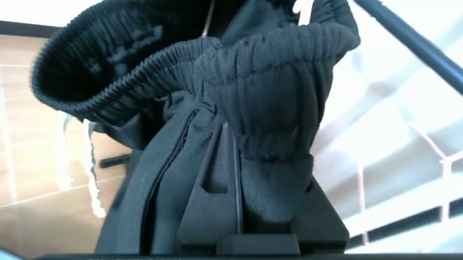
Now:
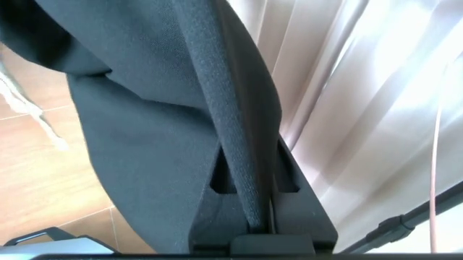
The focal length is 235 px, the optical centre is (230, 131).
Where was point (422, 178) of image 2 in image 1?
[337, 209]
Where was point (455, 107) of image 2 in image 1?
[371, 162]
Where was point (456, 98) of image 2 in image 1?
[373, 156]
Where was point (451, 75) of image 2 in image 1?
[374, 139]
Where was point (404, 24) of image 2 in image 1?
[352, 90]
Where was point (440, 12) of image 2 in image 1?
[378, 92]
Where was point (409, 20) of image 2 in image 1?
[356, 88]
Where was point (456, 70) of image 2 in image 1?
[378, 137]
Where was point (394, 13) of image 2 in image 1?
[347, 78]
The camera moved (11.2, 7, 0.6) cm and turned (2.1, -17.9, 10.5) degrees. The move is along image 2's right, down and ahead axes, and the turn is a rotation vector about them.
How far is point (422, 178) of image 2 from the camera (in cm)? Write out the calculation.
In image 1: (337, 209)
Lens distortion: small
Corrected for the turn = (337, 209) rotated by (-2.1, 17.9, -10.5) degrees = (465, 205)
Shift in x = 465 - 422 = 43 px
Pixels from centre = 465 - 230 = 235 px
Depth = (focal length · move right - pixels from centre · move ahead) / shift = (235 · 11.2 - 235 · 0.6) / 43 = (2632 - 141) / 43 = 2491 / 43 = 57.9 cm
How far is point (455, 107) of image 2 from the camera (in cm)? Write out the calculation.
In image 1: (371, 162)
Lens distortion: too large to triangulate
Depth by eye ≈ 49.4 cm
